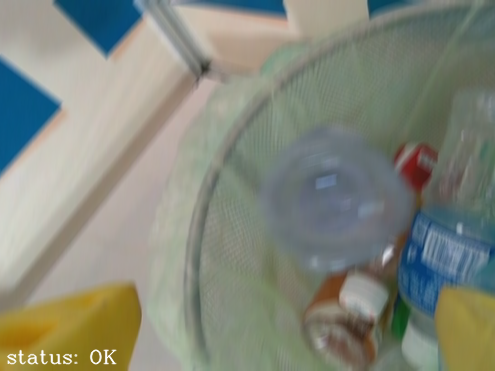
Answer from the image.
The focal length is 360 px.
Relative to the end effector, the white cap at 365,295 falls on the right.
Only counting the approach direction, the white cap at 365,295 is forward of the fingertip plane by 10.2 centimeters.
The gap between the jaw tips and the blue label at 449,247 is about 11.8 centimeters.
